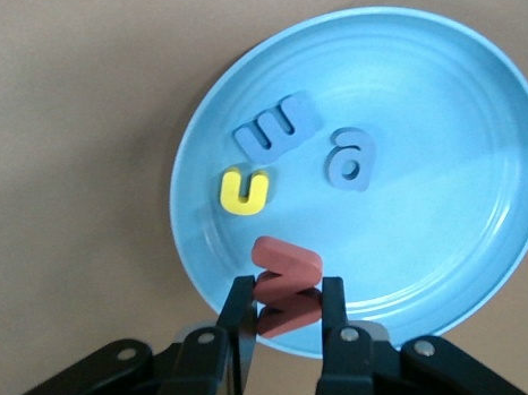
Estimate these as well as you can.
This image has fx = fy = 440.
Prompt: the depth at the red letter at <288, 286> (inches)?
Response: It's about 6 in away.

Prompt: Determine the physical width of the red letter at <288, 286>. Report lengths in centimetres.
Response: I'd say 2 cm.

